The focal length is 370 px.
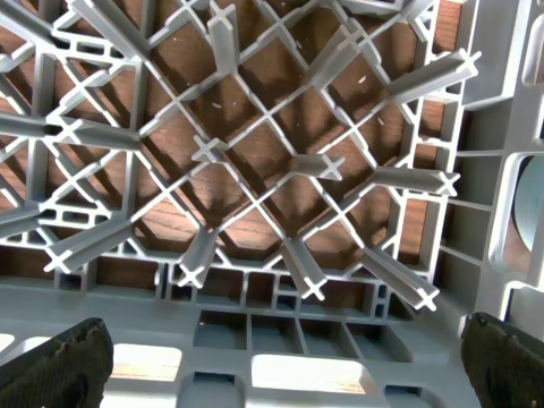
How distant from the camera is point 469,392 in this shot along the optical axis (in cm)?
18.3

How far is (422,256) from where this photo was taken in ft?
0.835

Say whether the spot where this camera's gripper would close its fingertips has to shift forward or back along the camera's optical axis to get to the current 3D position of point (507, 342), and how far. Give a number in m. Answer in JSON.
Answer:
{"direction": "back", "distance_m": 0.019}

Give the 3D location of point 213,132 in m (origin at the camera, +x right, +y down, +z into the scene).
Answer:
(-0.037, -0.046, 0.236)

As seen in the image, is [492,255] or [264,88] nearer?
[492,255]

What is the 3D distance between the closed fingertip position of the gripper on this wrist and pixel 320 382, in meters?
0.119

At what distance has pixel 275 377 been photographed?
0.192 metres

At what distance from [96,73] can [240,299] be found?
162mm

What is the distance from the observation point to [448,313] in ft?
0.744

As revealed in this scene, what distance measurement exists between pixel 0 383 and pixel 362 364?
0.571ft

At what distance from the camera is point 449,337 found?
22.2 cm

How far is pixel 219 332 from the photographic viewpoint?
227 mm

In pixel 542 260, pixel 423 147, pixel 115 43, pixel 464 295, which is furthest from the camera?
pixel 423 147

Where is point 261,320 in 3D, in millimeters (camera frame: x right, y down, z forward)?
(-7, 76, 242)

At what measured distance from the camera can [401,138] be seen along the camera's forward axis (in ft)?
0.817

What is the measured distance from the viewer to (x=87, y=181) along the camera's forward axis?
0.227 m

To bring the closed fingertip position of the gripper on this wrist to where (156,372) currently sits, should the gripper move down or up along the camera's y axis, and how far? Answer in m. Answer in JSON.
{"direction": "down", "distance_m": 0.051}

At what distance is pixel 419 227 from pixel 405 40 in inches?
5.00

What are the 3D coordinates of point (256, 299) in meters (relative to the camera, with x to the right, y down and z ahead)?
(-0.010, 0.065, 0.250)

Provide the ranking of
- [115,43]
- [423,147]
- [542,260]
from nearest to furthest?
1. [542,260]
2. [115,43]
3. [423,147]

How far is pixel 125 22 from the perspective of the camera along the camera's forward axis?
173 mm

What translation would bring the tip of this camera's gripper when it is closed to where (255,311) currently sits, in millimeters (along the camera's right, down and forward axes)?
(-12, 36, 144)

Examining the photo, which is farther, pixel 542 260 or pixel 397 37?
pixel 397 37

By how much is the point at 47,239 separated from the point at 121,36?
5.13 inches

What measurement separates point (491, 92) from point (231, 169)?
0.160 m

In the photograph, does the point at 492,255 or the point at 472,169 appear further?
the point at 472,169

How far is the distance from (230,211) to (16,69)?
6.02 inches
